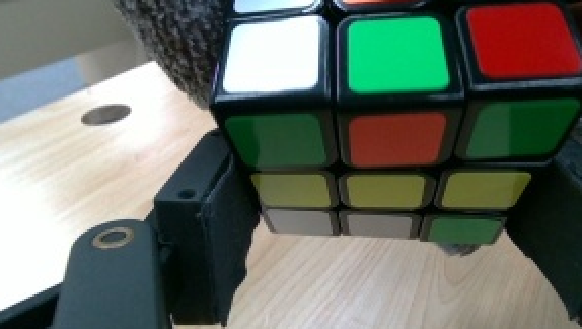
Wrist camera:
How far is the point at 347,173 from where the picture was taken?
85 millimeters.
As seen in the photo, which lies farther from the camera: the point at 211,157 or the puzzle cube seen at 394,76?
The point at 211,157.
Which is further off, the point at 169,53 or the point at 562,224?
The point at 169,53.
How long would a straight line from the puzzle cube seen at 394,76 to the point at 286,323 be?
202 millimeters.
How far is the point at 211,157 away from the point at 169,53?
31 millimeters.
